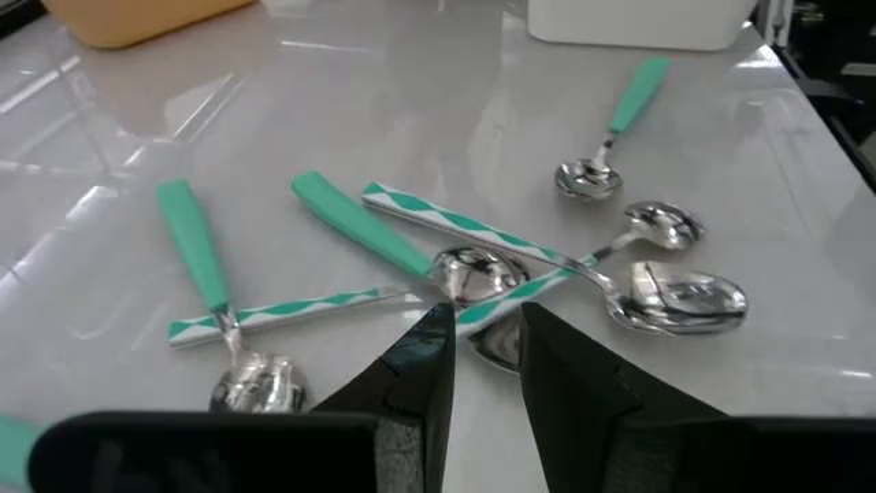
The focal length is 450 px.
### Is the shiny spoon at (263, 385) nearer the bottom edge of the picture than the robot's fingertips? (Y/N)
Y.

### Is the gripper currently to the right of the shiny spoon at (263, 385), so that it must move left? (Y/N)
Y

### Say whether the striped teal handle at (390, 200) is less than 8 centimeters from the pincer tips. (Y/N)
N

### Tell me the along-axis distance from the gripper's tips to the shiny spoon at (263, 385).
2.2 inches more.

